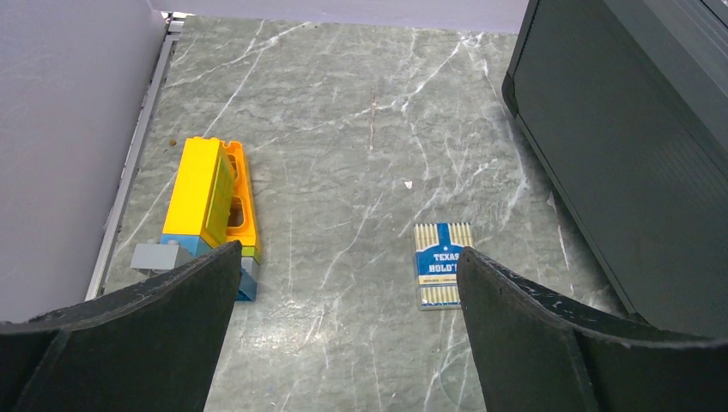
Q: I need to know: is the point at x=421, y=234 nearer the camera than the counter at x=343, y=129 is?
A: Yes
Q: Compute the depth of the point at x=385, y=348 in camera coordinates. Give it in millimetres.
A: Approximately 374 mm
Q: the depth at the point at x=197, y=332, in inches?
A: Approximately 4.3 in
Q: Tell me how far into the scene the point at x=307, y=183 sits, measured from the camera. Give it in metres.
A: Approximately 0.444 m
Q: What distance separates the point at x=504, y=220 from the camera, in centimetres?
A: Approximately 43.9 cm
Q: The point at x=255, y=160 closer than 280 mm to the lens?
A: No
